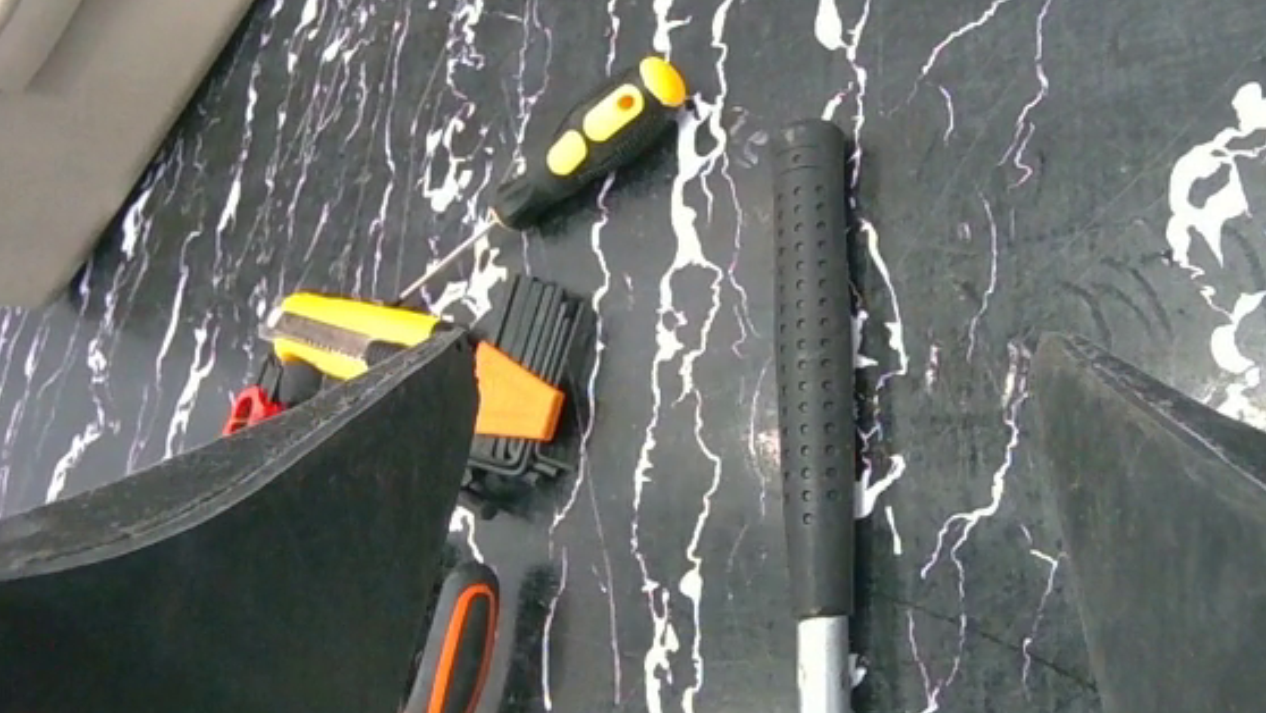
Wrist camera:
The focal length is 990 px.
> Is the breadth of the handle located at <806, 148> smaller than 8 mm?
[1] No
[2] Yes
[1]
> How far from the camera would you say the black-and-yellow screwdriver is?
[1] 212 mm
[2] 306 mm
[3] 146 mm
[2]
> What is the depth value of the handle located at <806, 148>?
[1] 267 mm
[2] 475 mm
[3] 846 mm
[4] 1506 mm
[1]
> Measure the handle located at <806, 148> for me, longest side.
[1] 231 mm
[2] 125 mm
[3] 68 mm
[2]
